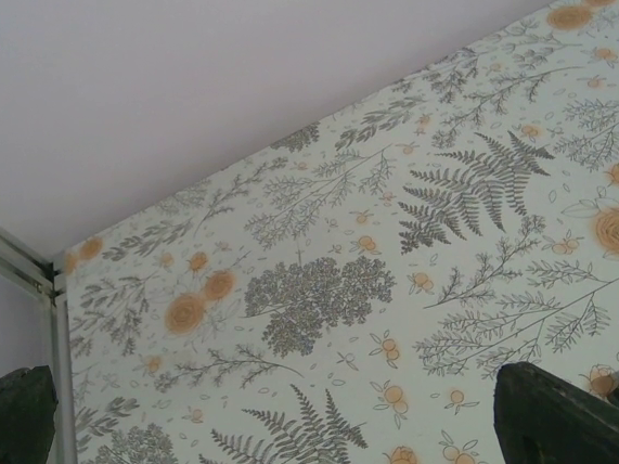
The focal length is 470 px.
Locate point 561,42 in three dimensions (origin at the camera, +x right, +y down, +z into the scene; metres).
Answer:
(0.251, -0.190, 0.490)

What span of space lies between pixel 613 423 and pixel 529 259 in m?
0.331

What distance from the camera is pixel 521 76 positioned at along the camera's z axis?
1.577 feet

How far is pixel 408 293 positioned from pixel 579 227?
0.139 m

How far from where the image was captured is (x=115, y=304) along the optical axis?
452 mm

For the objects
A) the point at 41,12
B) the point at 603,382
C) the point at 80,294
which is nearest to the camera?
the point at 603,382

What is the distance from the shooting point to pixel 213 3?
0.403 m

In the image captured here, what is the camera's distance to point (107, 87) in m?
0.415

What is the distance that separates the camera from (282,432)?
35.0cm

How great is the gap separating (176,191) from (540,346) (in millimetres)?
388

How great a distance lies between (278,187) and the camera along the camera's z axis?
0.482 meters

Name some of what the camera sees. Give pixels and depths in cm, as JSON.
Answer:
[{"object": "pale wall", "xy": [127, 72], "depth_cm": 41.3}]

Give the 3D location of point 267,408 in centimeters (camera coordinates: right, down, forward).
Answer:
(-3.3, 13.5, 36.2)

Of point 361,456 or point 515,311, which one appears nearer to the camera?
point 361,456

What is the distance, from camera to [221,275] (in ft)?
1.441

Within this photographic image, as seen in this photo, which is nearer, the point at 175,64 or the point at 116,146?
the point at 175,64

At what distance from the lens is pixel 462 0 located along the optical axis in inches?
19.78

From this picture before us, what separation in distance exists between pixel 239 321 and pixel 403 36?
0.343 meters
